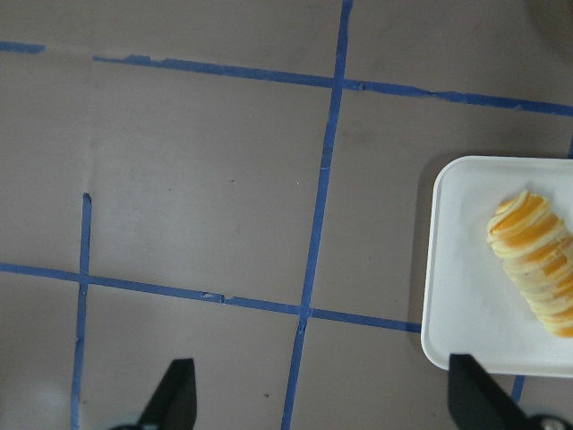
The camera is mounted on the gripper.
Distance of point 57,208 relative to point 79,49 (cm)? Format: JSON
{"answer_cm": 16.7}

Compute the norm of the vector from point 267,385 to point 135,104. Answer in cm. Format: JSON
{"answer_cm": 33.1}

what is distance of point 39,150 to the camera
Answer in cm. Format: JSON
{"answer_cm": 44.0}

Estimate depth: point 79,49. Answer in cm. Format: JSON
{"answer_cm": 42.2}

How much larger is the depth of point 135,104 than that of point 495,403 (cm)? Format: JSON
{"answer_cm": 31.3}

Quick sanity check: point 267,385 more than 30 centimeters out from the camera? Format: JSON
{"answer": true}

